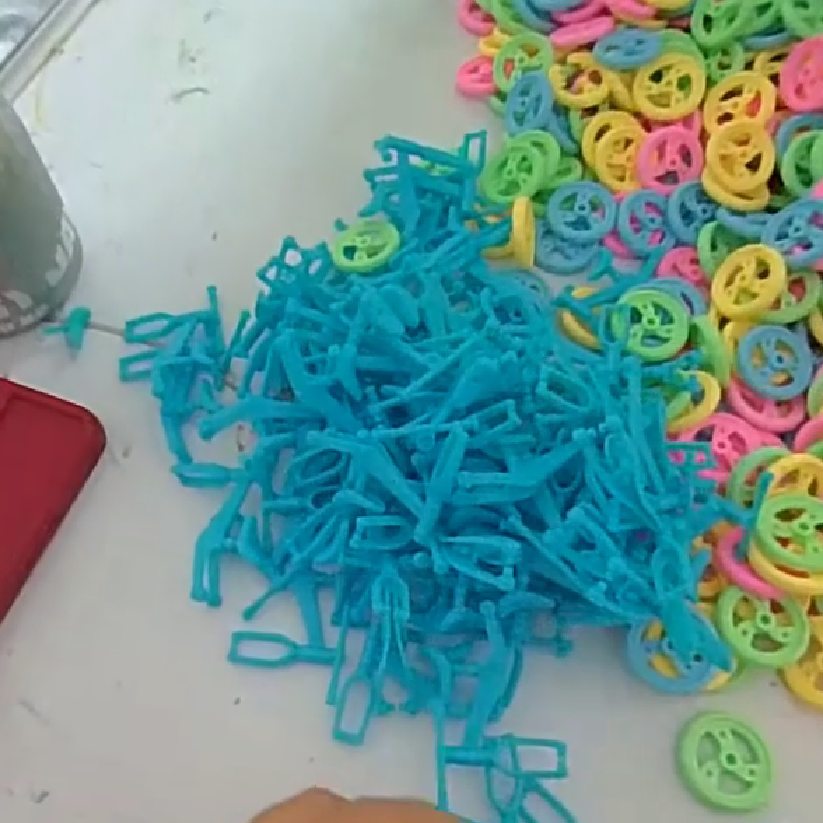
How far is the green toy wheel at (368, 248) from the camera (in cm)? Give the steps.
Edges: (328, 244), (400, 244)
True span ≈ 3.1 cm
Span in pixels = 400 - 328 = 72 px
Focal length ≈ 840 px
Distance = focal length · true span / span in pixels = 840 · 3.1 / 72 = 36.2 cm
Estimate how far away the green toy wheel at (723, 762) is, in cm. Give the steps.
Edges: (722, 711), (723, 811)
True span ≈ 3.2 cm
Span in pixels = √((723 - 722)² + (811 - 711)²) = 100 px
Distance = focal length · true span / span in pixels = 840 · 3.2 / 100 = 26.9 cm
